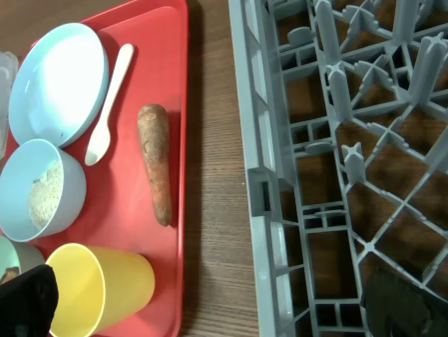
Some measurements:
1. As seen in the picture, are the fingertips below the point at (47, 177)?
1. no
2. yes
2. yes
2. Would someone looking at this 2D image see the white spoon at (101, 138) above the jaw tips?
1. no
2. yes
2. yes
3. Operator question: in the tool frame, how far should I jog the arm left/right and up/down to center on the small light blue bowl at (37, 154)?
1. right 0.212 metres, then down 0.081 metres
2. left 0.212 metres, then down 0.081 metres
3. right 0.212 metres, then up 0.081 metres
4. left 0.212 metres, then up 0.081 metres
2. left 0.212 metres, then down 0.081 metres
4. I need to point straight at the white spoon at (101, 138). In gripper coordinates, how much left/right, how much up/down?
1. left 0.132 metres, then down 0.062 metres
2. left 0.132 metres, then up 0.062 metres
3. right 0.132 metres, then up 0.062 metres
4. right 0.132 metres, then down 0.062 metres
1. left 0.132 metres, then down 0.062 metres
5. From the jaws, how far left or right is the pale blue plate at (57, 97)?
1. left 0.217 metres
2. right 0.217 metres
1. left 0.217 metres
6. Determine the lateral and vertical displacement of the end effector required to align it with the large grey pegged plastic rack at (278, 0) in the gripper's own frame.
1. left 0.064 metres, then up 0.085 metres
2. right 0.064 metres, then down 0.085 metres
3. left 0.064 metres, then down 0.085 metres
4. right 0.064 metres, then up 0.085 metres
4. right 0.064 metres, then up 0.085 metres
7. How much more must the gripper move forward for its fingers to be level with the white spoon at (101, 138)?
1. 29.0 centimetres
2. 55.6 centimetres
1. 29.0 centimetres
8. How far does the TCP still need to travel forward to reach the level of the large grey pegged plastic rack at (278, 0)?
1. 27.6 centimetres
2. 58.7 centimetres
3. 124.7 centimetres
1. 27.6 centimetres
